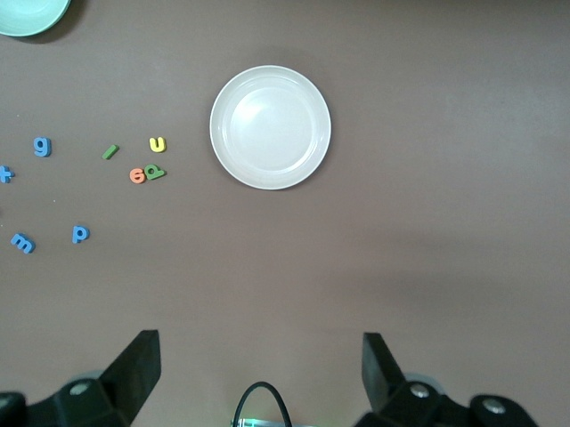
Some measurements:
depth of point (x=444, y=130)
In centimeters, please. 58.1 cm
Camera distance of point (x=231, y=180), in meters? 0.608 m
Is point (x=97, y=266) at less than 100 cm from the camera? yes
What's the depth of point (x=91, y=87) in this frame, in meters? 0.582 m
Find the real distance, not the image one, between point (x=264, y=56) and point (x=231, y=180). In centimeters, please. 21.4 cm
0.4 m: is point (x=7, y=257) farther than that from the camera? yes
